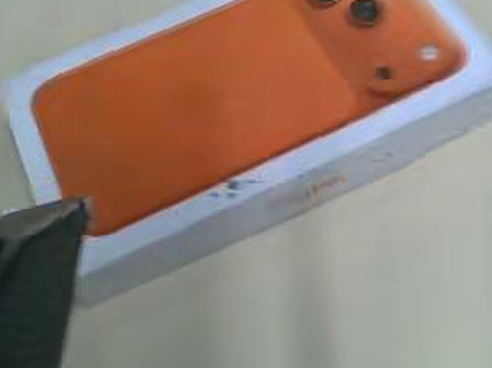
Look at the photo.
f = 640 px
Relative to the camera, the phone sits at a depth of 0.226 metres.
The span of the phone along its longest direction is 0.141 metres.
